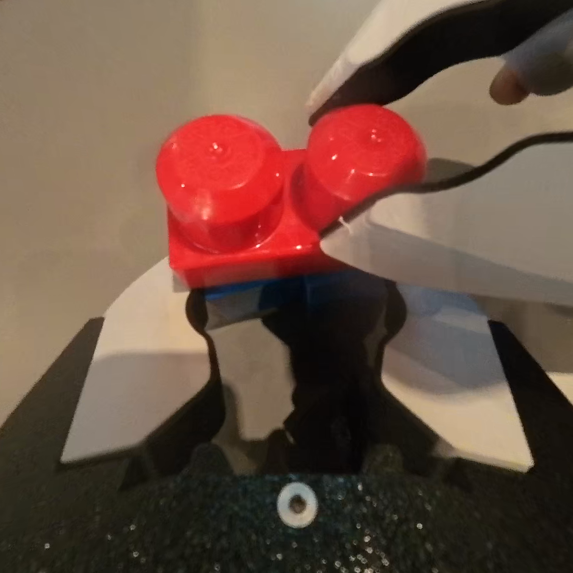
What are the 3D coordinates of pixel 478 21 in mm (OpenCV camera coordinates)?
(34, -47, 57)

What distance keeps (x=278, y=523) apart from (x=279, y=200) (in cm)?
5.9

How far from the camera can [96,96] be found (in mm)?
196

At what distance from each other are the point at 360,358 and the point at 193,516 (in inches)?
3.93

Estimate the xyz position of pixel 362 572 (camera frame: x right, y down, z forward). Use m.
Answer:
(0.010, 0.036, 0.045)

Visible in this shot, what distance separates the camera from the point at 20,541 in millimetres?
52

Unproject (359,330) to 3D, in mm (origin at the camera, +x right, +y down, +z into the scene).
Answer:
(31, 18, 143)

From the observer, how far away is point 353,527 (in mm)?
49

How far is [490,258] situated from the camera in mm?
53

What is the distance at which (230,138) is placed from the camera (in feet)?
0.23

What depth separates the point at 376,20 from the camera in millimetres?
64

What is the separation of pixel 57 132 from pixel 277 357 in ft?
0.58

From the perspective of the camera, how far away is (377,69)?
6.6 cm

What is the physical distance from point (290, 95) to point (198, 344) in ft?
0.51

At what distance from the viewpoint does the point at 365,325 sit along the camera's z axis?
143 mm

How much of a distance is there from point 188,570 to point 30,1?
33.5 cm

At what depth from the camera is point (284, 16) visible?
19.5 centimetres
